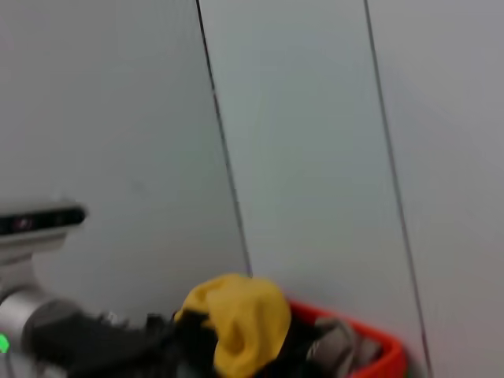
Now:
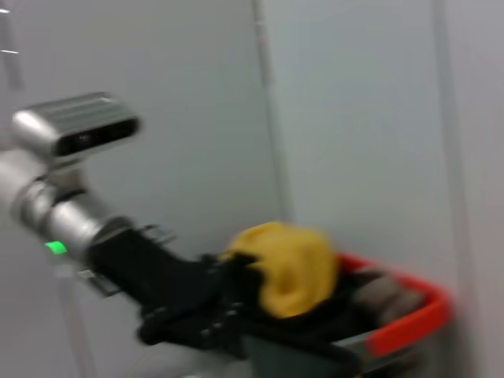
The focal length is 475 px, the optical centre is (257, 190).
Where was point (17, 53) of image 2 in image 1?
out of view
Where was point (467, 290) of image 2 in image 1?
[422, 336]
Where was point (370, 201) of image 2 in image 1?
[320, 245]
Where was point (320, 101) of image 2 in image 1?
[263, 145]
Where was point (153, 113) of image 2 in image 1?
[92, 166]
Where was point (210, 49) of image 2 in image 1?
[151, 98]
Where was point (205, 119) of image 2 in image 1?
[149, 169]
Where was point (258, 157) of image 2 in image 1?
[208, 205]
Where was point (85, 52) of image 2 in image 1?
[15, 107]
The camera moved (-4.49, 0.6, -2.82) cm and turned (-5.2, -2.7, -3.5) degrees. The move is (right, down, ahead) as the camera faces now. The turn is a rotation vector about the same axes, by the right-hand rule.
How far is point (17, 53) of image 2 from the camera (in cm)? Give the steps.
Same point in image 1: out of view, so can't triangulate
Depth ≈ 66.2 cm
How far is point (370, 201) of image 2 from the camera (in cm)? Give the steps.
Same point in image 1: (320, 245)
Lens distortion: small
With the camera's turn undone = (320, 245) rotated by (5.2, 2.7, 3.5) degrees = (340, 206)
Disparity in x = 340 − 370 = -30 px
Pixels from centre = 340 − 257 = 83 px
Depth = (focal length × move right − pixels from centre × move ahead) ÷ disparity = (475 × (-4.49) − 83 × (-2.82)) ÷ (-30) = (-2132.75 − (-234.06)) ÷ (-30) = -1898.69 ÷ (-30) = 63.3 cm
